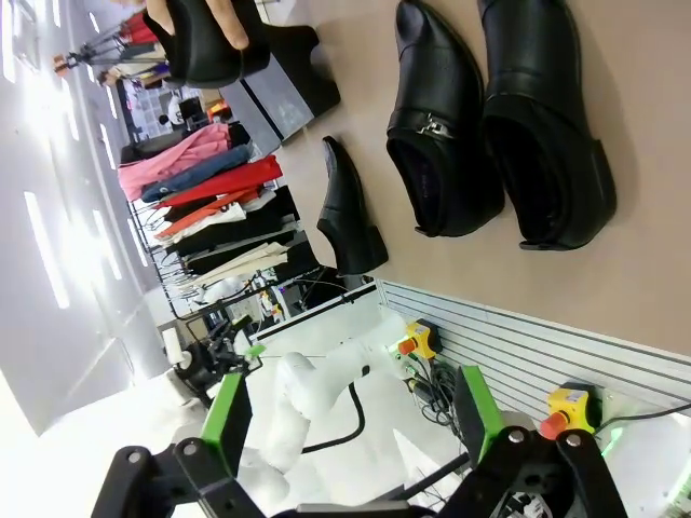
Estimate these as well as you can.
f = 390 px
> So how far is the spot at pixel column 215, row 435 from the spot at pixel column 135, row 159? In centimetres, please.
It comes to 232.4 centimetres.
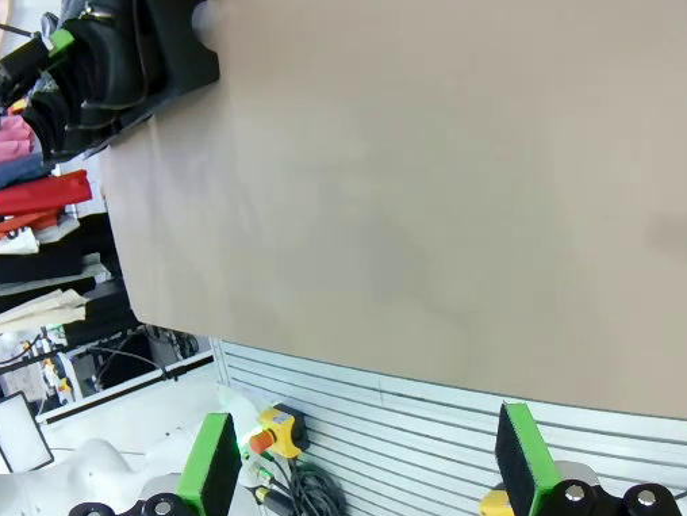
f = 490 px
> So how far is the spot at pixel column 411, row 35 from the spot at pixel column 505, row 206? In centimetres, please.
It comes to 16.5 centimetres.
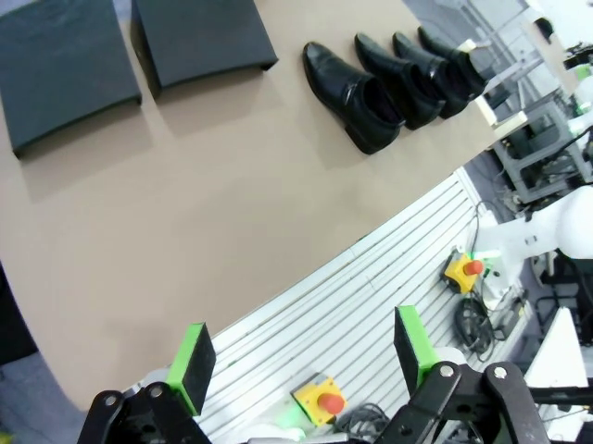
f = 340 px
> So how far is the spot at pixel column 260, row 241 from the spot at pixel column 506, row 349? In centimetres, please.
It comes to 85.8 centimetres.
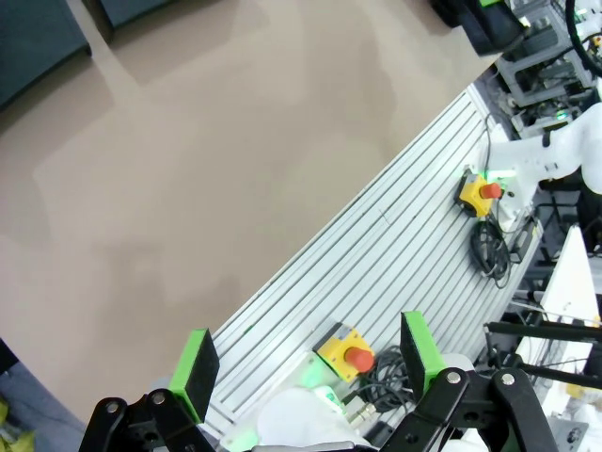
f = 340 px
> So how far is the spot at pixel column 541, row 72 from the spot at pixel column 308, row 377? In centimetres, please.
It comes to 281.6 centimetres.
